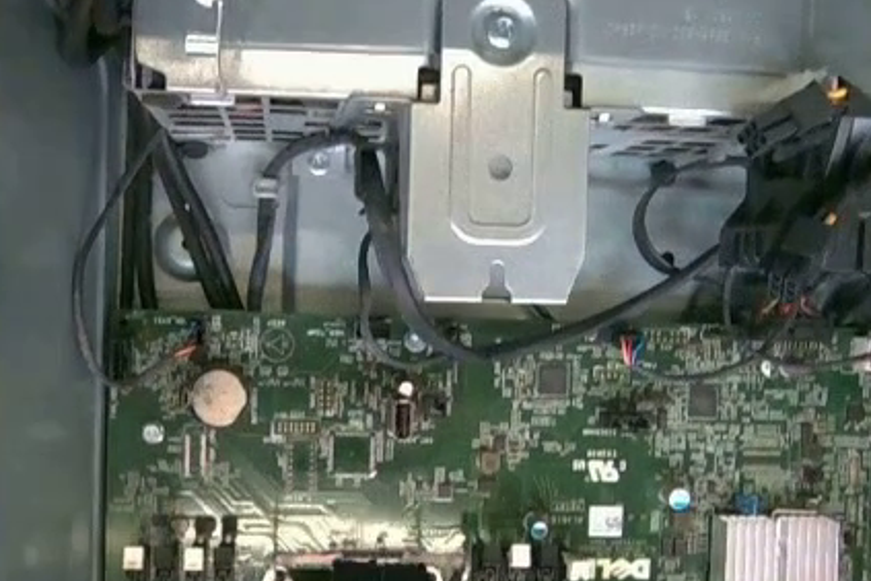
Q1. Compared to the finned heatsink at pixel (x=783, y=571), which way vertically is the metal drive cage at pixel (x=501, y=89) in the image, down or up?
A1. Up

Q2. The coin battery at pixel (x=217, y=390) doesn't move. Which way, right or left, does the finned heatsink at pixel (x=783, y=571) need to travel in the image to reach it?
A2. Left

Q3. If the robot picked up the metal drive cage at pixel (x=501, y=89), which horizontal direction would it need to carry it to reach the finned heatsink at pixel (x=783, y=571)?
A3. Right

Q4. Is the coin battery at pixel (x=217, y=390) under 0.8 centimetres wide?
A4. No

